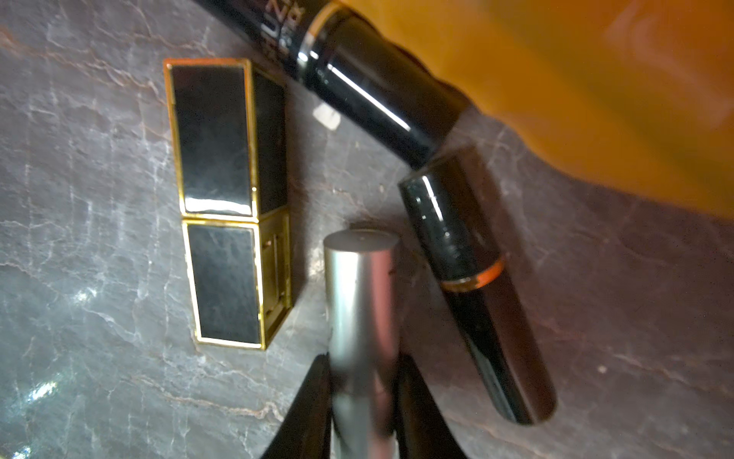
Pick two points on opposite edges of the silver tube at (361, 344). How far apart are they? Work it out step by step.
Actual span ≈ 2.1 cm
Edge pixels: (329, 344), (398, 344)
Span in the image = 398 - 329 = 69 px
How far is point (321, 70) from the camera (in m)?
0.06
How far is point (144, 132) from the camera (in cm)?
9.0
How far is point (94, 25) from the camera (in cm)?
8.4
